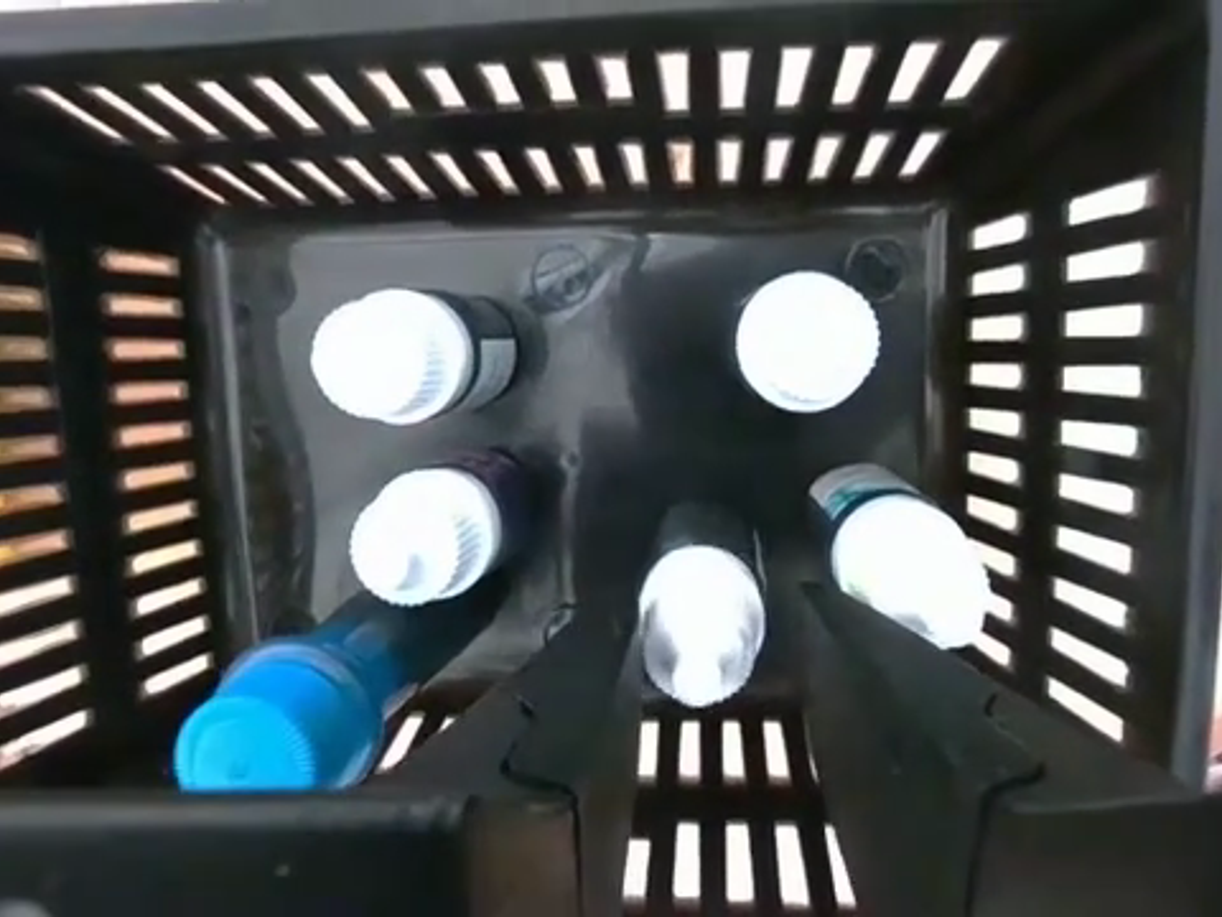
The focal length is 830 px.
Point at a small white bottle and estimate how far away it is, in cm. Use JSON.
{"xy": [413, 355], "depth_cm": 11.0}
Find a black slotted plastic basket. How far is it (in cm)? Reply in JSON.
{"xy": [85, 164], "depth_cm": 12.7}
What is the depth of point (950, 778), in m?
0.064
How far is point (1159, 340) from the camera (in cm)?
9.5
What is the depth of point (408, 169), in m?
0.132
